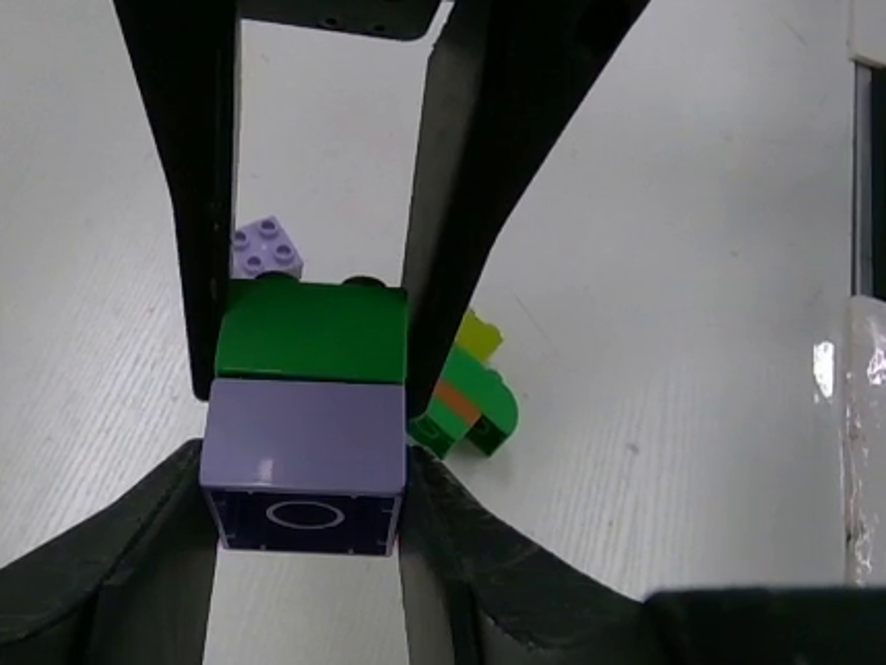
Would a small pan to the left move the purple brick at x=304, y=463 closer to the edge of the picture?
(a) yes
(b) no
(b)
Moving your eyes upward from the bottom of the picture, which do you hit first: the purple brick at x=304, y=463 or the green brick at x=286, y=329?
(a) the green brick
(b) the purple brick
(b)
